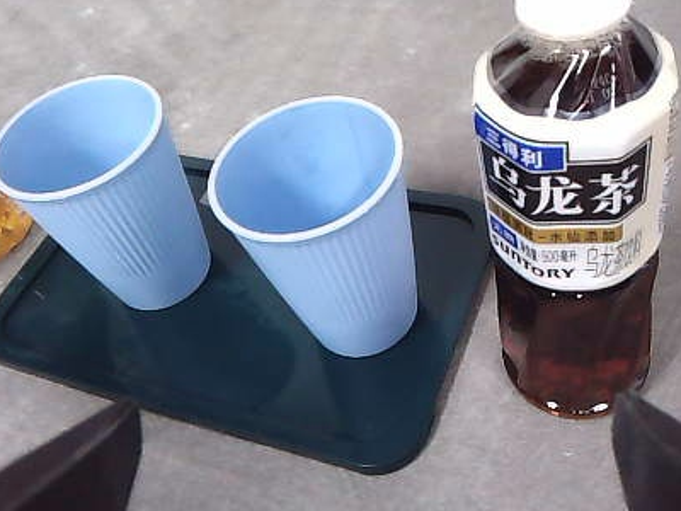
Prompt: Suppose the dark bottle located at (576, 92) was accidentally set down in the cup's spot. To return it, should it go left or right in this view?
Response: right

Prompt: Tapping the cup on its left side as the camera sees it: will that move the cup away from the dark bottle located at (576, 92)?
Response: no

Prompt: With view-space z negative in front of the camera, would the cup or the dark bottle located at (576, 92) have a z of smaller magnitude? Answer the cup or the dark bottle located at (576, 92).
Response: the dark bottle

